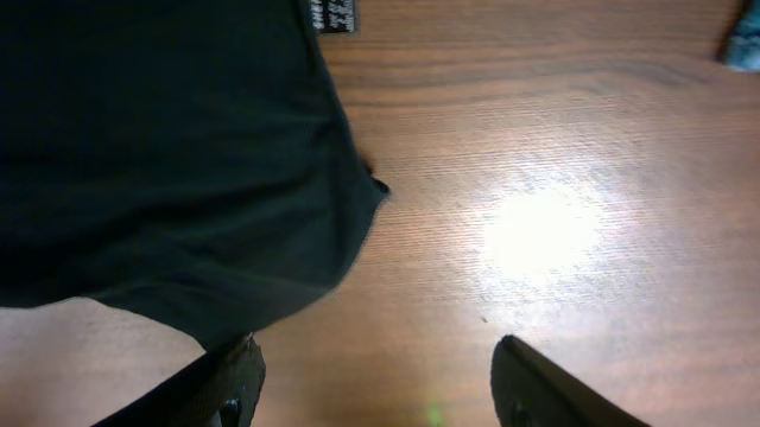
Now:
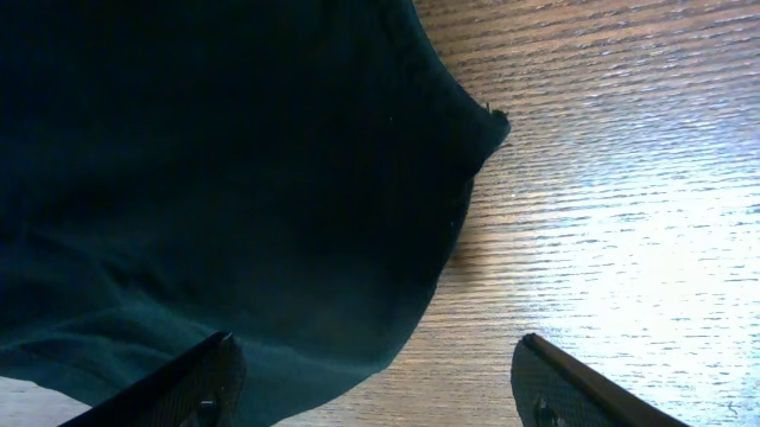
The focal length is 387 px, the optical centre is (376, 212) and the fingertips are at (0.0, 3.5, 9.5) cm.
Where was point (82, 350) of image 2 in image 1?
[161, 291]
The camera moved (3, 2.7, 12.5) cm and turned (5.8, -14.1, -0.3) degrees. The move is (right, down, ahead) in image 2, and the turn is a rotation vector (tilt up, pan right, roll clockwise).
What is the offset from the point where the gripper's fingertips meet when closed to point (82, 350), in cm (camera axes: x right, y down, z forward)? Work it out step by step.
Match in image 1: (161, 291)
Lens distortion: small
Corrected for the turn = (161, 291) rotated by (-5.8, 14.1, 0.3) degrees = (269, 322)
Parallax in x = 269 - 82 = 187 px
Pixels from centre = 269 - 376 = -107 px
Depth = (focal length * move right - pixels from centre * move ahead) / parallax = (387 * 3 - (-107) * 12.5) / 187 = (1161 - (-1337.5)) / 187 = 2498.5 / 187 = 13.4 cm
Right of the camera ≈ -10.3 cm
Down from the camera ≈ 4.9 cm
Offset = (right, down, depth) - fingertips = (-10.3, 4.9, 13.4) - (0.0, 3.5, 9.5) = (-10.3, 1.4, 3.9) cm
Between the fingers? no
